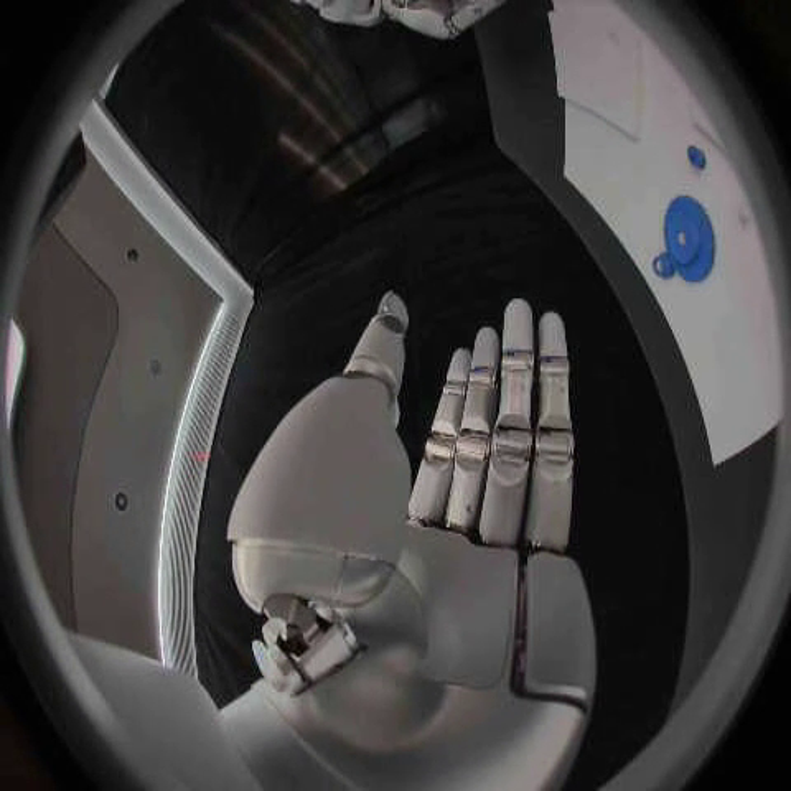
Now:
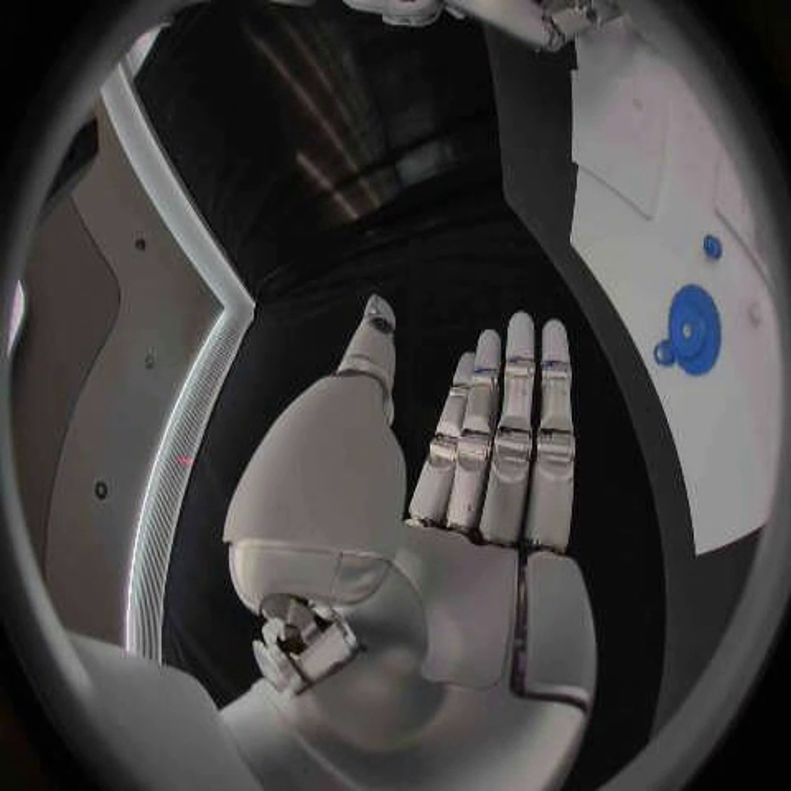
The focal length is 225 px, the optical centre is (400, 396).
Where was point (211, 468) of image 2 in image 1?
[227, 460]
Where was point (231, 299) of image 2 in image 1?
[229, 290]
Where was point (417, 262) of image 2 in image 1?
[412, 223]
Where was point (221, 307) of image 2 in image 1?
[220, 300]
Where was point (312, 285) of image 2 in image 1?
[308, 263]
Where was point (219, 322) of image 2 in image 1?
[220, 315]
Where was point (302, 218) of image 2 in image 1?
[291, 197]
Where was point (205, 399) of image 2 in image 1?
[214, 394]
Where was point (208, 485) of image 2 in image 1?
[226, 476]
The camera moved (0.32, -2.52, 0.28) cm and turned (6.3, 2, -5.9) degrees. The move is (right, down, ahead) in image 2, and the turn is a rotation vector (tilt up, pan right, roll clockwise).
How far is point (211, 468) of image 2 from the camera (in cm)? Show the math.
Same point in image 1: (227, 460)
Lens distortion: too large to triangulate
Estimated depth ≈ 94.4 cm
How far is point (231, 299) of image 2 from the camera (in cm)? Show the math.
Same point in image 1: (229, 290)
Lens distortion: too large to triangulate
Estimated depth ≈ 119.2 cm
